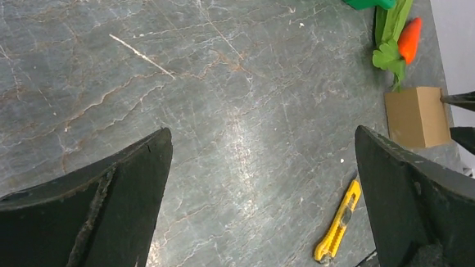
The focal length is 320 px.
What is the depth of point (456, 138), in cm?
59.7
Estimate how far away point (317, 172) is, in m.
0.429
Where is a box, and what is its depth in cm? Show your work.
Position in the image: (415, 111)
Edge pixels: (413, 88), (421, 147)
Size in the image = sqrt((421 - 413)^2 + (147 - 88)^2) = 60 px
Actual size ≈ 9.8 cm
Distance from the camera = focal length * actual size / size in the image = 320 * 9.8 / 60 = 52.3 cm
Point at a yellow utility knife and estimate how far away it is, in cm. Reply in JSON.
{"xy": [326, 249], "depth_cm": 40.2}
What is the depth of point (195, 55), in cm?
33.1
